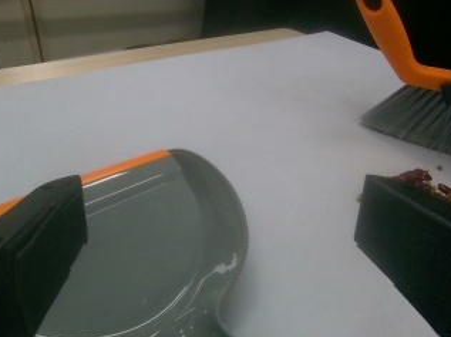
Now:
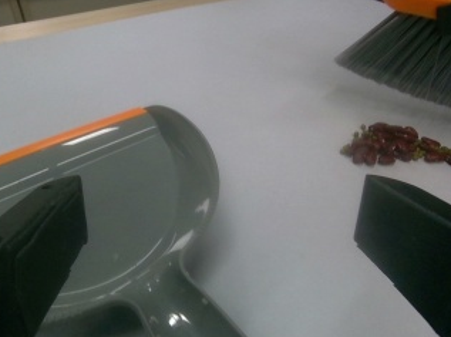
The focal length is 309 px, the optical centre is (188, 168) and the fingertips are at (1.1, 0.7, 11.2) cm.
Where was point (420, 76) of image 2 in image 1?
[435, 133]
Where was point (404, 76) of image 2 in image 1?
[421, 133]
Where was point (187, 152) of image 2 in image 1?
[211, 198]
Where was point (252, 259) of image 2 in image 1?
[280, 308]
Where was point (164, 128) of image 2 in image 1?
[187, 171]
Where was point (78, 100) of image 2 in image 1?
[102, 140]
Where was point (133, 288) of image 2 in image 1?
[165, 335]
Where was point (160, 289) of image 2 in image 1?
[193, 336]
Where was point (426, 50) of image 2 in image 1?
[436, 115]
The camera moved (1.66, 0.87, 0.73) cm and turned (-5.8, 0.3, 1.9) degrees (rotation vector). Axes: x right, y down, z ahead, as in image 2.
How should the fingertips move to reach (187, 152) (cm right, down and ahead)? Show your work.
In image 1: (211, 198)
Lens distortion: small
Corrected for the turn = (211, 198) rotated by (5.8, -0.3, -1.9) degrees = (210, 166)
Disparity in x = 210 - 187 = 23 px
Pixels from centre = 210 - 188 = 22 px
Depth = (focal length * move right - pixels from centre * move ahead) / disparity = (309 * 1.66 - 22 * 0.73) / 23 = (512.94 - 16.06) / 23 = 496.88 / 23 = 21.6 cm
Right of the camera = (x - centre x) * depth / focal length = (187 - 188) * 21.6 / 309 = -0.1 cm
Down from the camera = (y - centre y) * depth / focal length = (152 - 168) * 21.6 / 309 = -1.1 cm
Offset = (right, down, depth) - fingertips = (-0.1, -1.1, 21.6) - (1.1, 0.7, 11.2) = (-1.2, -1.8, 10.4) cm
Is that point where the fingertips would close? no
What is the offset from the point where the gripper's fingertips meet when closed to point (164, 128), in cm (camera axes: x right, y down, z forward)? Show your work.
In image 1: (187, 171)
Lens distortion: small
Corrected for the turn = (187, 171) rotated by (5.8, -0.3, -1.9) degrees = (185, 140)
Disparity in x = 185 - 164 = 21 px
Pixels from centre = 185 - 188 = -3 px
Depth = (focal length * move right - pixels from centre * move ahead) / disparity = (309 * 1.66 - (-3) * 0.73) / 21 = (512.94 - (-2.19)) / 21 = 515.13 / 21 = 24.5 cm
Right of the camera = (x - centre x) * depth / focal length = (164 - 188) * 24.5 / 309 = -1.9 cm
Down from the camera = (y - centre y) * depth / focal length = (128 - 168) * 24.5 / 309 = -3.2 cm
Offset = (right, down, depth) - fingertips = (-1.9, -3.2, 24.5) - (1.1, 0.7, 11.2) = (-3.0, -3.9, 13.3) cm
Is that point where the fingertips would close? no
